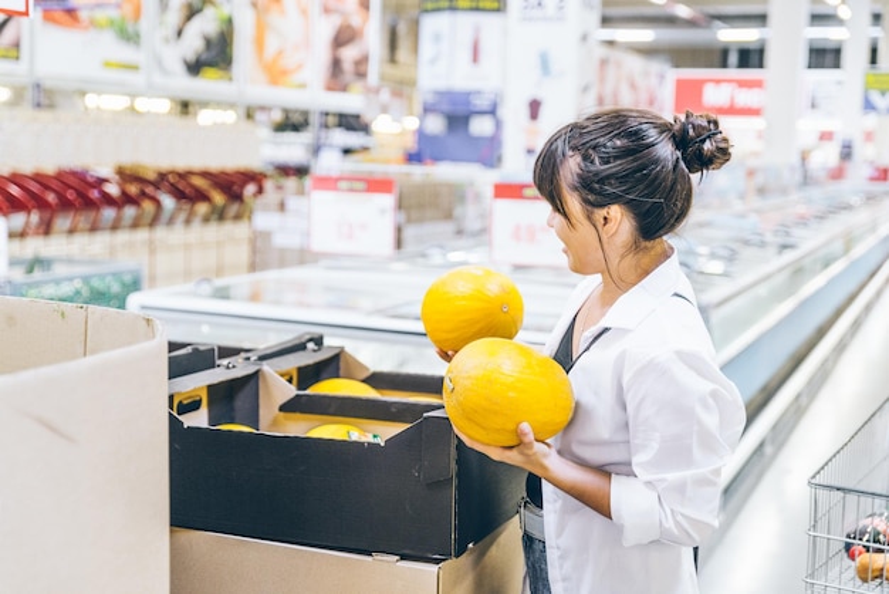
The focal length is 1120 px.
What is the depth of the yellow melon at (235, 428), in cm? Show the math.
Edge pixels: (216, 427), (256, 430)
Real size ≈ 6.7 cm
Apparent size = √((256 - 216)² + (430 - 427)²) = 40 px
Distance from the camera = focal length · real size / apparent size = 1120 · 6.7 / 40 = 187.6 cm
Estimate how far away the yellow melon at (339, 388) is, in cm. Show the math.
Edge pixels: (307, 388), (380, 394)
Real size ≈ 13.7 cm
Apparent size = √((380 - 307)² + (394 - 388)²) = 73 px
Distance from the camera = focal length · real size / apparent size = 1120 · 13.7 / 73 = 210.2 cm
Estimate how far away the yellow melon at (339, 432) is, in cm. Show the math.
Edge pixels: (306, 432), (381, 438)
Real size ≈ 12.3 cm
Apparent size = √((381 - 306)² + (438 - 432)²) = 75 px
Distance from the camera = focal length · real size / apparent size = 1120 · 12.3 / 75 = 183.7 cm
